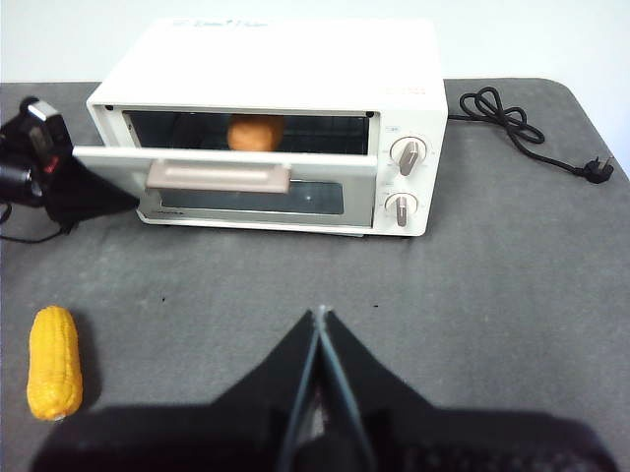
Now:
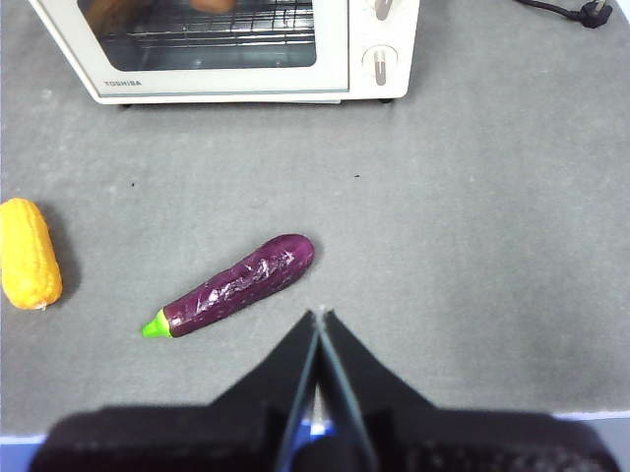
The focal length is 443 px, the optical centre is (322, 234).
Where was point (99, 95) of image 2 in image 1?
[145, 216]
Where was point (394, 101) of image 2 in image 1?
[412, 238]
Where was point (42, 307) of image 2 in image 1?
[61, 419]
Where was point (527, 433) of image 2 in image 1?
on the gripper
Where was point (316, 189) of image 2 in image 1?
hidden
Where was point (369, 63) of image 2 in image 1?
[392, 207]
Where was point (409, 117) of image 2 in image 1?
[427, 253]
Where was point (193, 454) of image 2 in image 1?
on the gripper
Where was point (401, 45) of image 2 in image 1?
[421, 195]
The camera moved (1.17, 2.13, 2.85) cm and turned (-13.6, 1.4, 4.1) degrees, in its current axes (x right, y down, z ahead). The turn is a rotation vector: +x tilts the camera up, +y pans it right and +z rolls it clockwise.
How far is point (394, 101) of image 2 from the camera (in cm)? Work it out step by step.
In image 1: (412, 238)
Lens distortion: small
Corrected for the turn = (412, 238) rotated by (13.6, -1.4, -4.1) degrees = (399, 125)
Shift in y = 125 - 101 = 24 px
Pixels from centre = 125 - 234 = -109 px
Depth = (focal length · move down - pixels from centre · move ahead) / shift = (443 · 2.13 - (-109) · 2.85) / 24 = (943.59 - (-310.65)) / 24 = 1254.24 / 24 = 52.3 cm
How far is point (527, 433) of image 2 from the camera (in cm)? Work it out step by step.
In image 1: it moves with the camera, so can't triangulate
Depth ≈ 5.5 cm
